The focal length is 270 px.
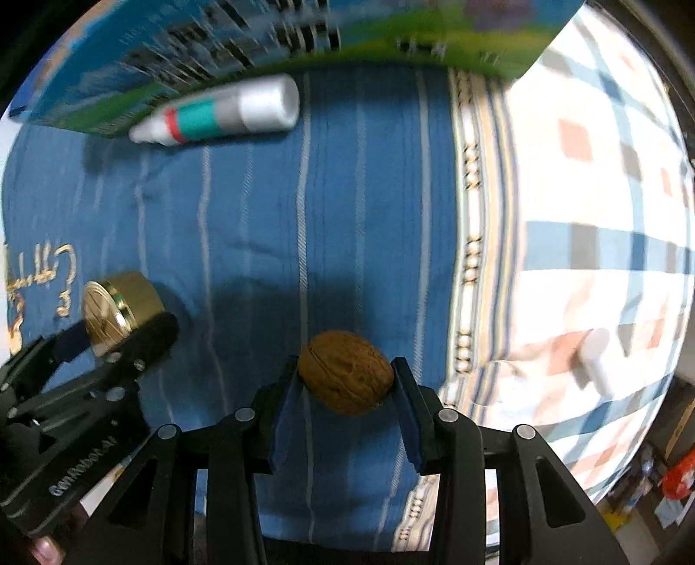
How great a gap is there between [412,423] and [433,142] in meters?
0.14

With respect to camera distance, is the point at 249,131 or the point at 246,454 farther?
the point at 249,131

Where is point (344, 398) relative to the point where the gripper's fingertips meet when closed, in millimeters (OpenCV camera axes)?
(-1, 3, -32)

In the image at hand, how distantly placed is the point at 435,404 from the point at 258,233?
0.12 metres

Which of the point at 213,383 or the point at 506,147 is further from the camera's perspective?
the point at 213,383

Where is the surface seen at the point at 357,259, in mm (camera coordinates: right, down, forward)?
(7, -19, 142)

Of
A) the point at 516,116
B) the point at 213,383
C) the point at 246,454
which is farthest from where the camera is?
the point at 213,383

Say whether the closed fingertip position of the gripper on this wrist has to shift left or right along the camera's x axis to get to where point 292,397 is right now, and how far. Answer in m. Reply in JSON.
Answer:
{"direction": "left", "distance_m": 0.021}

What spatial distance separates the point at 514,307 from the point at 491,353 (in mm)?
31

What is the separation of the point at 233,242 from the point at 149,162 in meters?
0.11

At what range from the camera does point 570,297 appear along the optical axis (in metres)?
0.13

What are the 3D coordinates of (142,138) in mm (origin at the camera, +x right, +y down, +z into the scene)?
(-149, -115, 128)

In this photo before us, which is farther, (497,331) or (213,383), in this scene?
(213,383)

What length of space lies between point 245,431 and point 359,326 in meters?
0.09

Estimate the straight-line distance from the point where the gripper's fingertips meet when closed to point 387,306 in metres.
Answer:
0.04

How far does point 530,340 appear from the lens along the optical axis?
0.14 metres

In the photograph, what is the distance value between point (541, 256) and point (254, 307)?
0.576 feet

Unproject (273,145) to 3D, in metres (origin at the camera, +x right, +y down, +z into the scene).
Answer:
(-0.041, -0.086, 0.134)

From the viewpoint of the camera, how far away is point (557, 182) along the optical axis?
0.12 meters

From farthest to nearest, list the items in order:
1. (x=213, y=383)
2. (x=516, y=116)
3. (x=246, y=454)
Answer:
(x=213, y=383) → (x=516, y=116) → (x=246, y=454)

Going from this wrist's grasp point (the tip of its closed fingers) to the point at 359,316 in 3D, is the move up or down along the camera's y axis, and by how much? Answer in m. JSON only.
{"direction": "up", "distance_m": 0.025}

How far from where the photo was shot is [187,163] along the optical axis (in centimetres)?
14.2

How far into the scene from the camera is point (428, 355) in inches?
5.79

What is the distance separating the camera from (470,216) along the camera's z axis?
0.13m

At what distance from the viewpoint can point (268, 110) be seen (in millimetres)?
115

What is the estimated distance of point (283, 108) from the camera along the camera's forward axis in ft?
0.38

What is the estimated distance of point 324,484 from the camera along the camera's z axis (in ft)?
0.58
